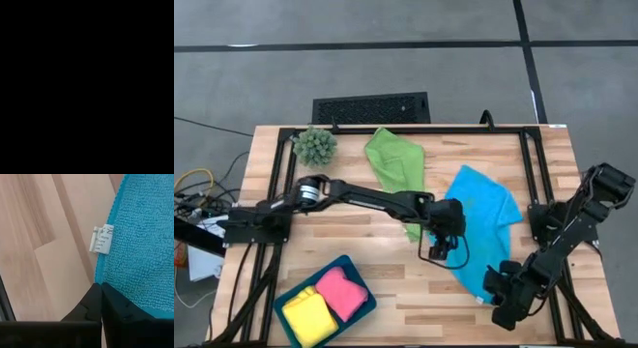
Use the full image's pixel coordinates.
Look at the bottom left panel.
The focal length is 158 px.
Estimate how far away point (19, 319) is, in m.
0.17
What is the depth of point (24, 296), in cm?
16.3
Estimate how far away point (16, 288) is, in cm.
16.6
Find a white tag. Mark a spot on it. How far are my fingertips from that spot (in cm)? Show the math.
Where the fingertips would meet: at (98, 288), depth ≈ 10.9 cm
White tag: at (101, 239), depth ≈ 11.7 cm
Forward = object depth − fingertip depth = 11.7 − 10.9 = 0.8 cm
Right of the fingertips ≈ 0.3 cm
Down from the fingertips ≈ -3.5 cm
Straight-line distance = √(forward² + right² + down²) = √(0.8² + 0.3² + (-3.5)²) = 3.6 cm
